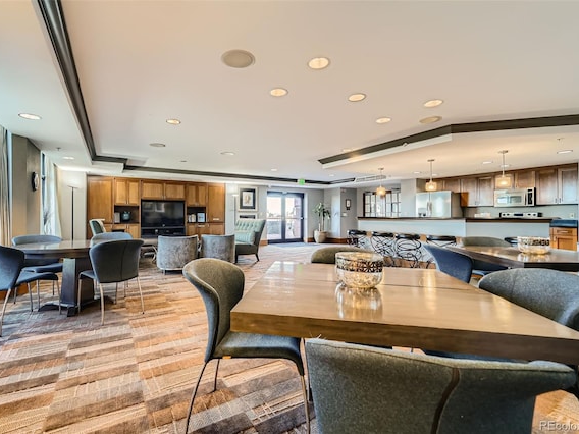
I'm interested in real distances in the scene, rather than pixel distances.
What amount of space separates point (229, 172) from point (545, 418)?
25.3ft

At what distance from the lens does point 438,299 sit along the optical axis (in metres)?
1.29

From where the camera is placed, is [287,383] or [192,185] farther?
[192,185]

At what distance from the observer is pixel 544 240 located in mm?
2840

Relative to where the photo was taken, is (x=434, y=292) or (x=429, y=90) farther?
(x=429, y=90)

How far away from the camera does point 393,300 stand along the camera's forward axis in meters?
1.27

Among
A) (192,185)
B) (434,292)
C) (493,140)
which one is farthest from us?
(192,185)

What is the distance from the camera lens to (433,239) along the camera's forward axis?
532 cm

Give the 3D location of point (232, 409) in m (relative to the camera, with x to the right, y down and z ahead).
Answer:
(-0.34, 1.14, 1.64)

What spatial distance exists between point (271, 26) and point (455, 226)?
186 inches

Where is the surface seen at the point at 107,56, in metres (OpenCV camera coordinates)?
(-1.42, -1.25, 2.12)

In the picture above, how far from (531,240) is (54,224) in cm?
790

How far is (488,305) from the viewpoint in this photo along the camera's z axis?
121 cm

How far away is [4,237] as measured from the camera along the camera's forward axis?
11.5 ft

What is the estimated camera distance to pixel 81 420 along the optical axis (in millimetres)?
1513

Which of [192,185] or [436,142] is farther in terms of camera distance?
[192,185]

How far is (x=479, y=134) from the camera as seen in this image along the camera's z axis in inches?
151

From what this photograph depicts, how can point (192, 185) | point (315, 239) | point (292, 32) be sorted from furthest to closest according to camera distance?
point (315, 239) > point (192, 185) > point (292, 32)

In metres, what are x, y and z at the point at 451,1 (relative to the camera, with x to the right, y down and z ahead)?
(0.92, -1.24, 1.64)

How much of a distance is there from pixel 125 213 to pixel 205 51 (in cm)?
706

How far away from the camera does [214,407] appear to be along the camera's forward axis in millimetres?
1655

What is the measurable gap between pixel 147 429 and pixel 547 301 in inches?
83.7

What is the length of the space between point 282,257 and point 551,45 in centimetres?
632
